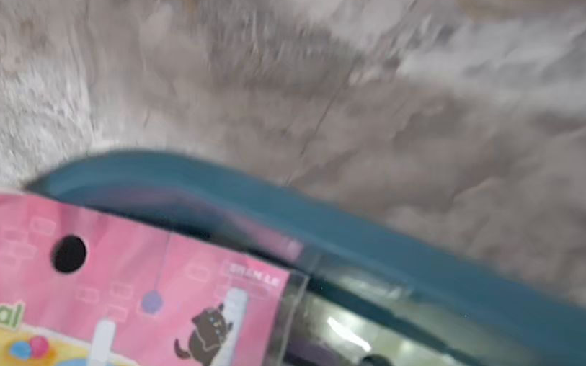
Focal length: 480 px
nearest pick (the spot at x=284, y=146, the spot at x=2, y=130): the spot at x=284, y=146
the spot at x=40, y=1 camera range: 186 mm
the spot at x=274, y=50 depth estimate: 153 mm
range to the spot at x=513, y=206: 129 mm
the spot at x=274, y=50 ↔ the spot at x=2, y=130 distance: 114 mm
